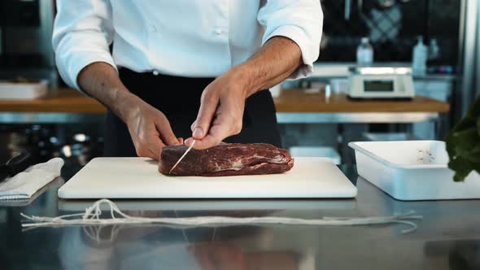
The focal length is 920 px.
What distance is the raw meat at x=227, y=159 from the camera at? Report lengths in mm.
Roughly 1584 millimeters.

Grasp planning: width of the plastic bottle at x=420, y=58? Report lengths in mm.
Roughly 67 millimeters.

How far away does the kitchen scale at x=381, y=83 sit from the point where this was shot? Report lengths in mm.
Roughly 3015 millimeters.

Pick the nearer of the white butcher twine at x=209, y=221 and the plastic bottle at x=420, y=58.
The white butcher twine.

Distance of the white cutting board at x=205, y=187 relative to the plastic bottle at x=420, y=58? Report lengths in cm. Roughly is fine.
Roughly 286 centimeters.

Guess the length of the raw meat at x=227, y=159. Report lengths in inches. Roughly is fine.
Roughly 9 inches.

